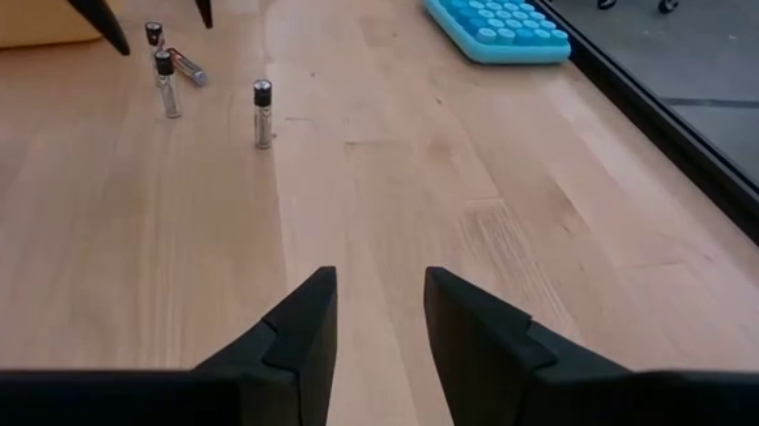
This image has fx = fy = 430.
How far sideways must you move the gripper to be aligned with the small dark cylindrical battery at (264, 135)?
a. 5.9 cm right b. 5.9 cm left
b
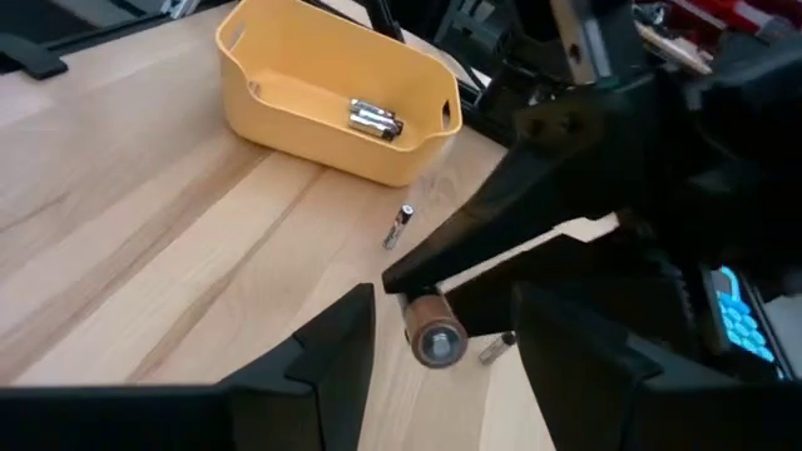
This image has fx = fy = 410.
How far sideways must you move the gripper to be aligned with the small battery at (405, 213)?
0.9 cm left
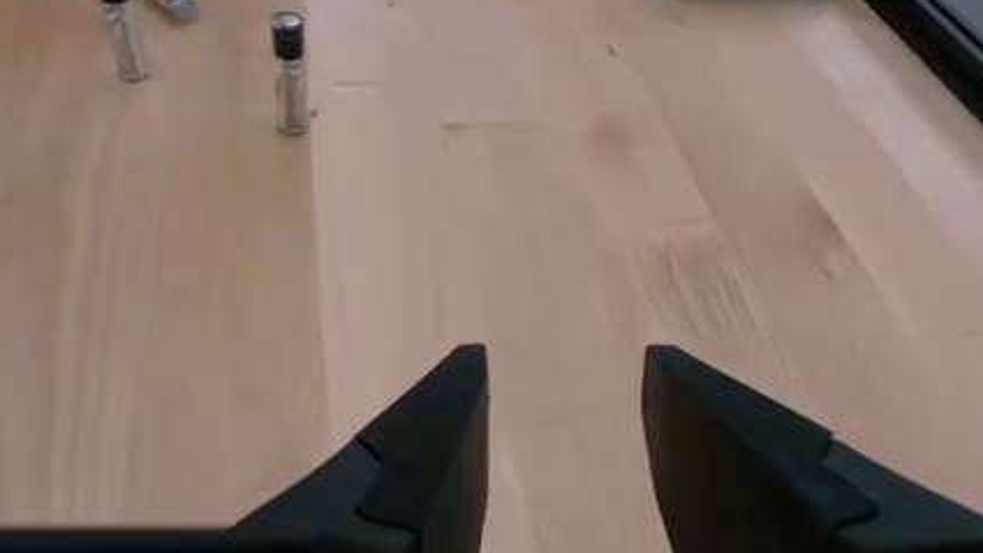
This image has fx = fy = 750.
How far sideways must you move the gripper to be aligned with the small dark cylindrical battery at (287, 26)?
a. 7.7 cm right b. 7.7 cm left
b
